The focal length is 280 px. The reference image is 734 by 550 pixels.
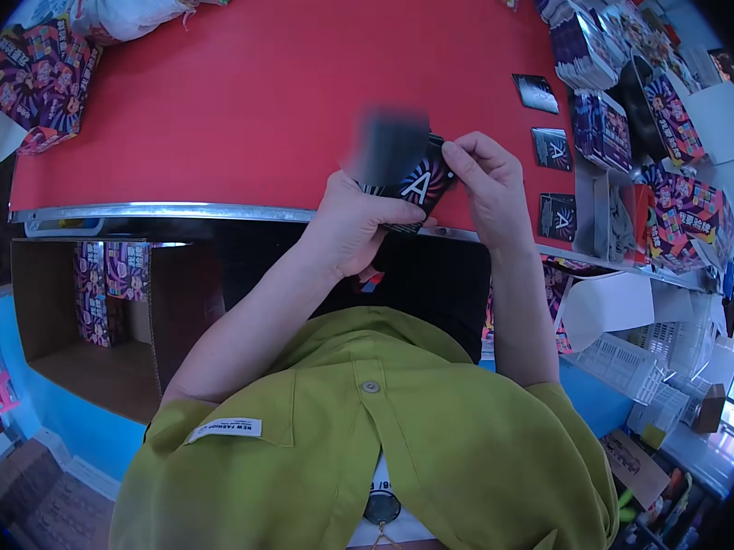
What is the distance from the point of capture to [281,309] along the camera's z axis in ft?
0.785

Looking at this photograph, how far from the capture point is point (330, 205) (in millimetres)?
232

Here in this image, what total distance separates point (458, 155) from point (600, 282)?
2.454 ft

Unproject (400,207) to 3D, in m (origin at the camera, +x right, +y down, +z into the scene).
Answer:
(0.028, -0.056, 0.228)

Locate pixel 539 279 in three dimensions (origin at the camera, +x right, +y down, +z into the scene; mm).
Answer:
(172, 5, 244)

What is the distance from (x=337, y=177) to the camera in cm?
23.8

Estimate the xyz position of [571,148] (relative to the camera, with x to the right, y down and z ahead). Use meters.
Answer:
(0.331, -0.202, 0.332)

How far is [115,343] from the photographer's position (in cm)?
64.6

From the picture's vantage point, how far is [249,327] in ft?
0.776

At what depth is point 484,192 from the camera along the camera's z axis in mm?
214

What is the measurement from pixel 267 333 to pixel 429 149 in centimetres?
21.5

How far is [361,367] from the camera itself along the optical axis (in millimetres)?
218

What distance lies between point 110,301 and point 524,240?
3.190 feet

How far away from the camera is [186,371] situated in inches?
9.20

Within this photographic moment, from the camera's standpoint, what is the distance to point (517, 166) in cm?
21.1
